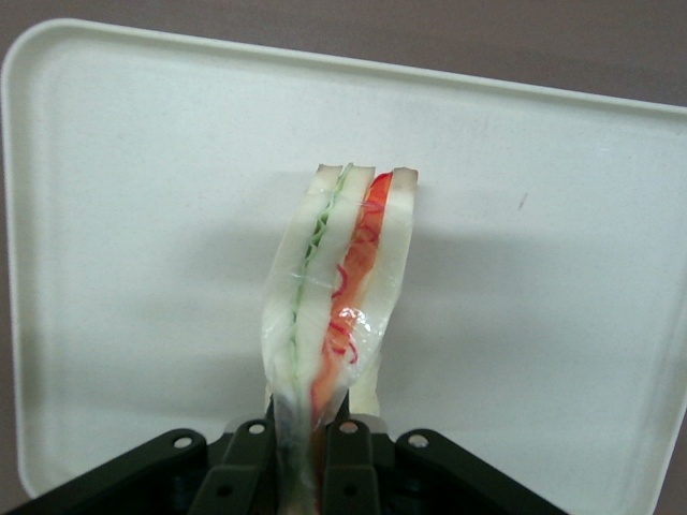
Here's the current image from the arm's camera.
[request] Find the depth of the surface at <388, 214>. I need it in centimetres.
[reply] about 15.3 centimetres
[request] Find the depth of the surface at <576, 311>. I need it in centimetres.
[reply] about 24.0 centimetres
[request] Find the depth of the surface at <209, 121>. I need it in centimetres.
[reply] about 20.8 centimetres
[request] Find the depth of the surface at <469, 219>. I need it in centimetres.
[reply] about 22.5 centimetres
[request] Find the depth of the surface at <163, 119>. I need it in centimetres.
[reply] about 20.7 centimetres
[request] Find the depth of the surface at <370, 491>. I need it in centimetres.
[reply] about 8.6 centimetres
